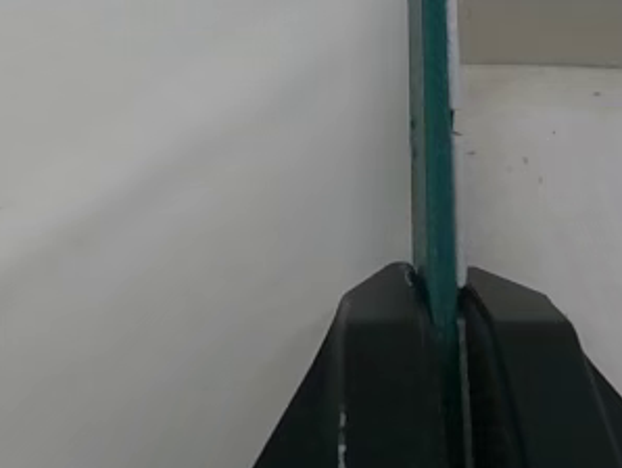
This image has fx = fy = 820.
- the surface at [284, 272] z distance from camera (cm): 10.9
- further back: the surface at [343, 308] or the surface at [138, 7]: surface at [138, 7]
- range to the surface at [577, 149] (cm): 11.1
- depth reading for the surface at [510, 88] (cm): 11.5
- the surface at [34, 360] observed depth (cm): 10.6
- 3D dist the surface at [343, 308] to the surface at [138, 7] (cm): 6.6
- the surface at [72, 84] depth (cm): 12.3
